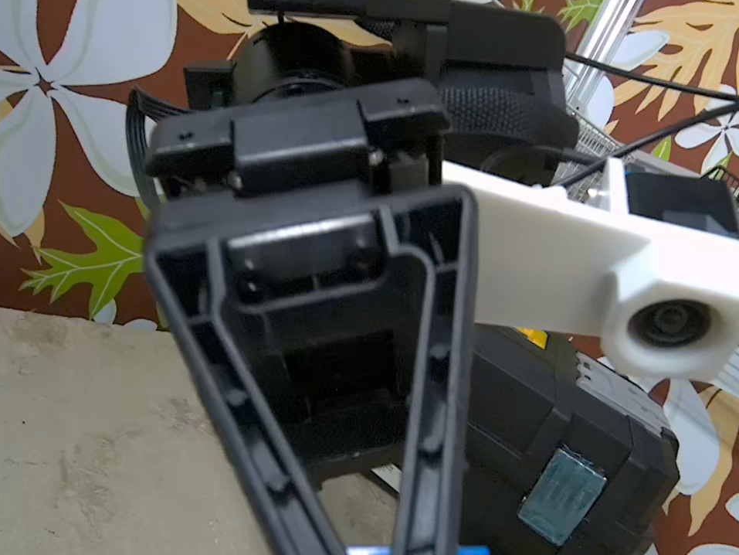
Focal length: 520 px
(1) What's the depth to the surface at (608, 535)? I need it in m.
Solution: Around 0.409 m
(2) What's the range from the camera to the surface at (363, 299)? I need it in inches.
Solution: Around 4.1 in
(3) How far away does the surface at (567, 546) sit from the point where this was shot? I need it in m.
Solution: Around 0.426 m
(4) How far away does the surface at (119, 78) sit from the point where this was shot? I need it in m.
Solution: Around 0.512 m
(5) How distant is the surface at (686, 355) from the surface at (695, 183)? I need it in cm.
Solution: Around 4.4 cm
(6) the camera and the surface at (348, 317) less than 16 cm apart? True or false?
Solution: True
